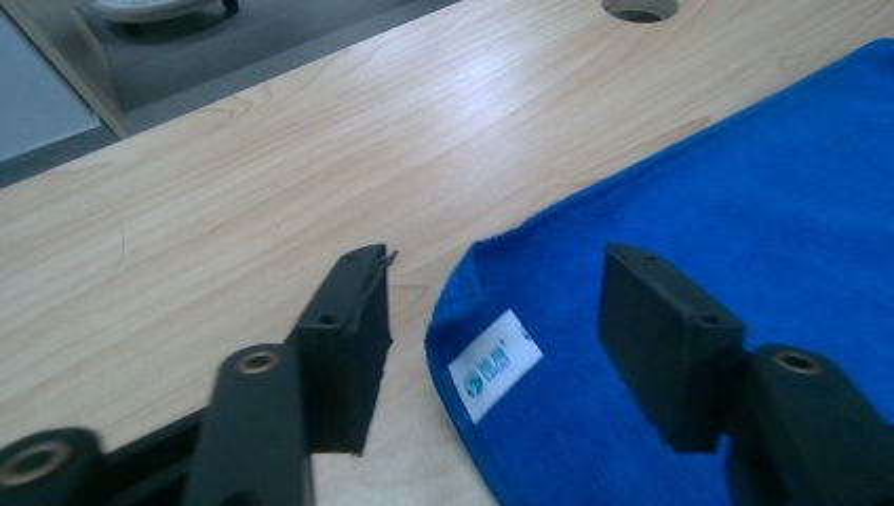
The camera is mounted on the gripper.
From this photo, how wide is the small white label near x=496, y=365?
Around 0.02 meters, I'd say.
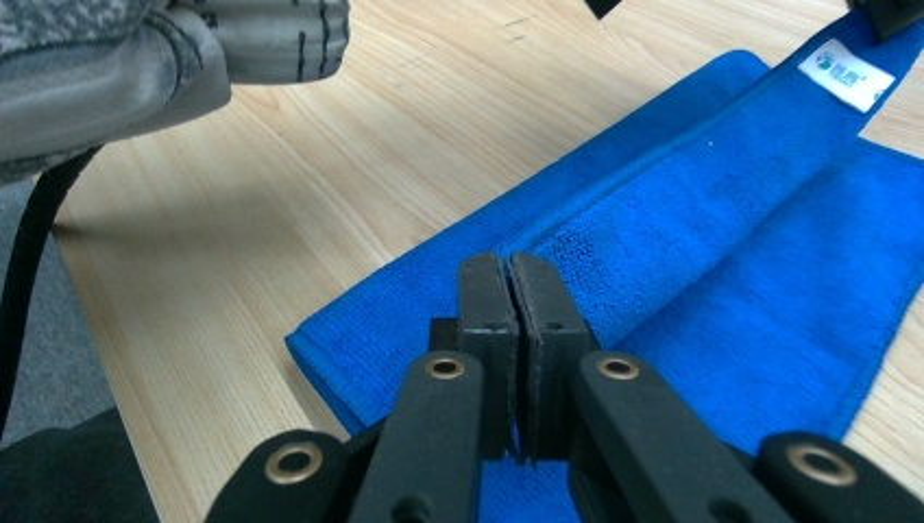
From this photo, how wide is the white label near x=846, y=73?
Around 0.02 meters, I'd say.
